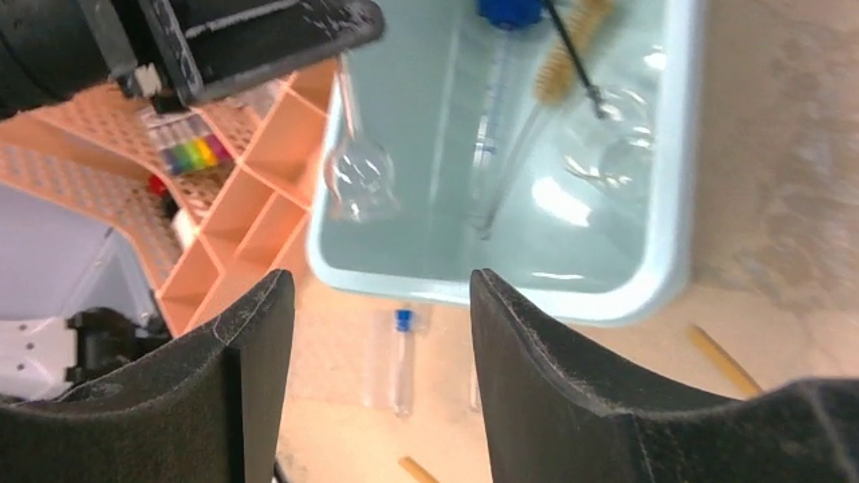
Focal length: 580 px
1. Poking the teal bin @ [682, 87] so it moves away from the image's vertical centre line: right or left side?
left
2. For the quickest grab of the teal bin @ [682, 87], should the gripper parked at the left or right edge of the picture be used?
right
